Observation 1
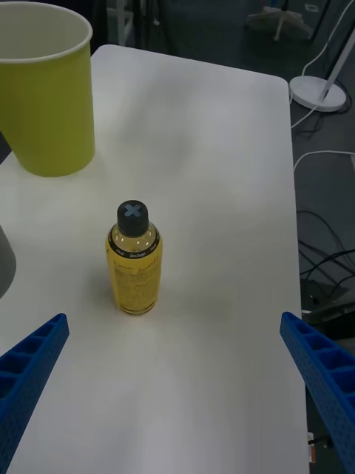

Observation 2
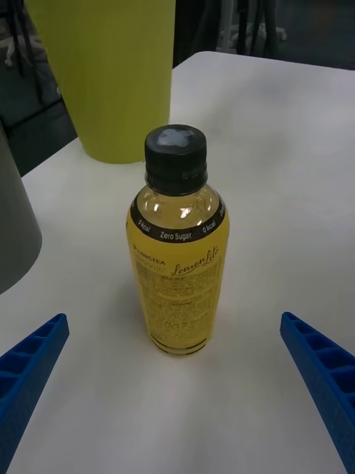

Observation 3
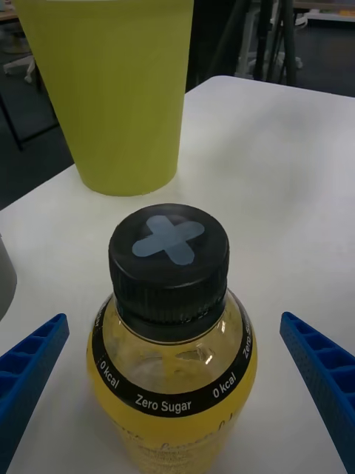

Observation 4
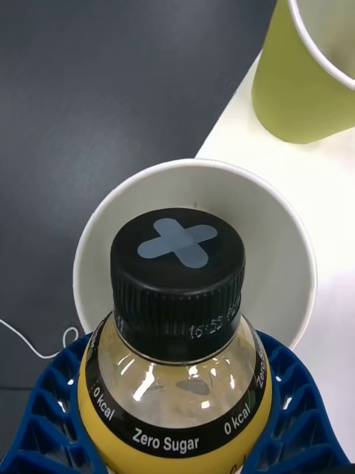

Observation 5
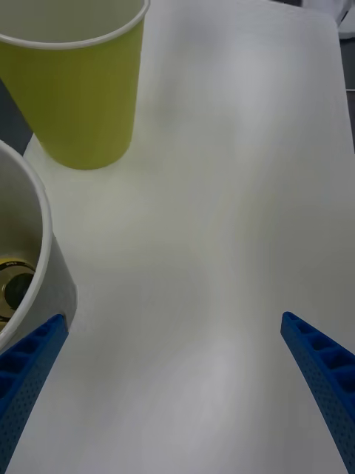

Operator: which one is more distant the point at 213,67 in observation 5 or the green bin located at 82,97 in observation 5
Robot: the point at 213,67 in observation 5
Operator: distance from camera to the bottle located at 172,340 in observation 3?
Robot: around 0.074 meters
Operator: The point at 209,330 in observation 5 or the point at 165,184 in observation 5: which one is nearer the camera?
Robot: the point at 209,330 in observation 5
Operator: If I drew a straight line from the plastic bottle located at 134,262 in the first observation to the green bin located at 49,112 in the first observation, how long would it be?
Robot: around 0.315 meters
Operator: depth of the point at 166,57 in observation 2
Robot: around 0.397 meters
